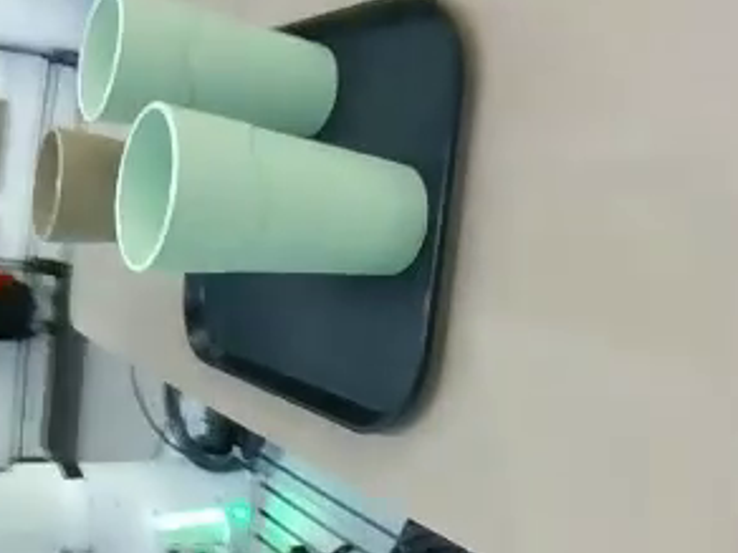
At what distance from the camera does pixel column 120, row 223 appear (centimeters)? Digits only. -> 48.2
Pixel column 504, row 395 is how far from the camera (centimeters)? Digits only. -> 45.5
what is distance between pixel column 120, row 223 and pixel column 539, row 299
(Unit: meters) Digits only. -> 0.225
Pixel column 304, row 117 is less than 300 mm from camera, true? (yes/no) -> no
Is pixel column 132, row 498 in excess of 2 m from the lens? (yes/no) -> no
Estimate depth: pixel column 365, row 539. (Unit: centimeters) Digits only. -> 79.9
